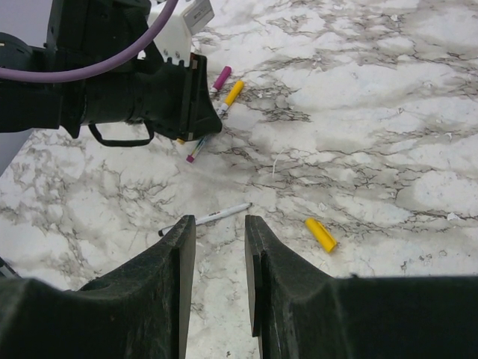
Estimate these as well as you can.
If I push the yellow cap seen at column 325, row 238 from its left side, will it move away from the centre or toward the centre of the photo?
1: away from the centre
2: toward the centre
=> 1
As a diptych made by cutting this image in two, which panel shows the yellow cap seen at column 325, row 238, right or left?
1: left
2: right
=> 2
